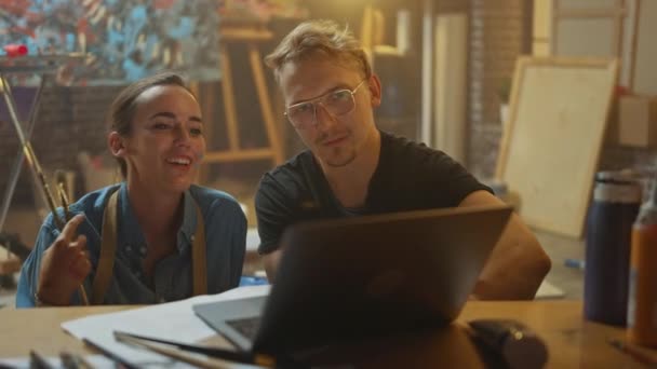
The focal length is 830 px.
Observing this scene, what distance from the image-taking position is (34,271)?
1723 mm

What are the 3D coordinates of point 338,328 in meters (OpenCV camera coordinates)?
(0.01, 0.19, 1.09)

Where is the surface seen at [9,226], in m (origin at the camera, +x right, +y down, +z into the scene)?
(-1.61, 0.21, 4.18)

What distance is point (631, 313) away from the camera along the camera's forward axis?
1101mm

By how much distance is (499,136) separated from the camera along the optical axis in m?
5.19

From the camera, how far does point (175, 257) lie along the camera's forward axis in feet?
5.93

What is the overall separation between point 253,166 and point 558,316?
15.5 ft

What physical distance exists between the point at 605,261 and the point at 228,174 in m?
4.85

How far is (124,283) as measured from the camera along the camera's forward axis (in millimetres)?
1733

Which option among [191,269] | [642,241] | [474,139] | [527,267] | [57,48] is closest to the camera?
[642,241]

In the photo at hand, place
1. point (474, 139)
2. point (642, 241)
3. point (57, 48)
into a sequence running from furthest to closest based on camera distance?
point (474, 139), point (57, 48), point (642, 241)

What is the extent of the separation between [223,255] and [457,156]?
12.5ft

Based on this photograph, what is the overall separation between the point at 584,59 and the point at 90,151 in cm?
288

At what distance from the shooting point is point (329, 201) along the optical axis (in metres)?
1.71

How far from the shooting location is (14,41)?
3.93 m

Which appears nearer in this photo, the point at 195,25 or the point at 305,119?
the point at 305,119

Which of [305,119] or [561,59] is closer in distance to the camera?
[305,119]

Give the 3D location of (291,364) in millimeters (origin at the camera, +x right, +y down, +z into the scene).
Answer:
(-46, 220, 1012)

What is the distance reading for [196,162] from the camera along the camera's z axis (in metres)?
1.86

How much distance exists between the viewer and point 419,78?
5.82 m

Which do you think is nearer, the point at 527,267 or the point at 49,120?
the point at 527,267

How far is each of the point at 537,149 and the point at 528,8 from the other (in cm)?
105

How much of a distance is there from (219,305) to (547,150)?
146 inches
